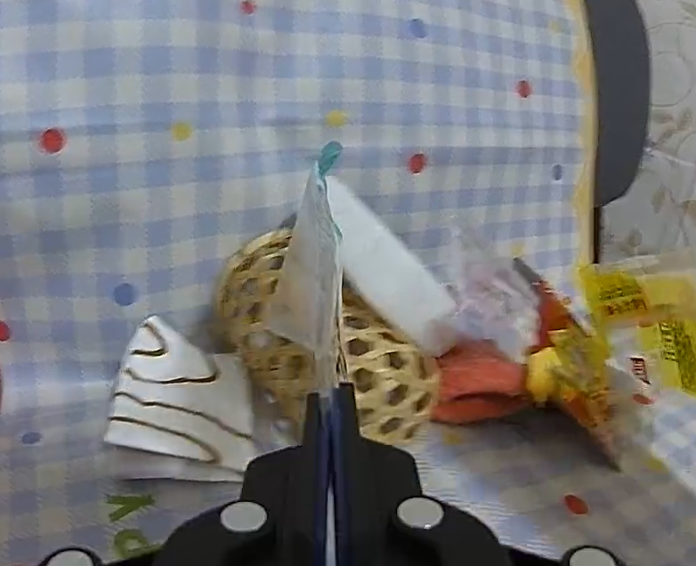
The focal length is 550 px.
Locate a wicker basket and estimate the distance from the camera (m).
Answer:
[372, 370], 0.240 m

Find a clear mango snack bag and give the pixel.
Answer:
[310, 271]

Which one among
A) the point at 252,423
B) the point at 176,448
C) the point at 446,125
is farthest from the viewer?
the point at 446,125

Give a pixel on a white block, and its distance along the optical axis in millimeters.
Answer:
(386,271), 264 millimeters

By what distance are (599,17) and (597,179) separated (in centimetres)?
16.4

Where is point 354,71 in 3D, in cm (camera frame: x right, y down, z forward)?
(0.5, -13.8, 34.2)

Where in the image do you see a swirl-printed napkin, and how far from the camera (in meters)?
[177,395], 0.268 meters

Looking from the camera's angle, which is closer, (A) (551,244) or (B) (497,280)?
(B) (497,280)

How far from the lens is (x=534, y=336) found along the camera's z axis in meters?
0.301

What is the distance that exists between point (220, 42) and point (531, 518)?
11.62 inches

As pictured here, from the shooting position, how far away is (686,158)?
0.571 meters

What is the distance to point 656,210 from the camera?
2.013ft

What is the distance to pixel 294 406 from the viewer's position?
0.264 meters

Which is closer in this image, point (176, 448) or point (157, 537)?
point (157, 537)

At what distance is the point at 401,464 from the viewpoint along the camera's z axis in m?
0.096

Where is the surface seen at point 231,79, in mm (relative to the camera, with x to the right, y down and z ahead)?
(-66, -116, 294)

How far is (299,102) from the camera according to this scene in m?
0.328

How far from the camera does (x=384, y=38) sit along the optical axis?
347 millimetres

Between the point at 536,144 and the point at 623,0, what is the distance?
0.746ft

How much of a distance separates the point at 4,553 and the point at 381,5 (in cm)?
38.4

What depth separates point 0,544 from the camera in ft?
0.598
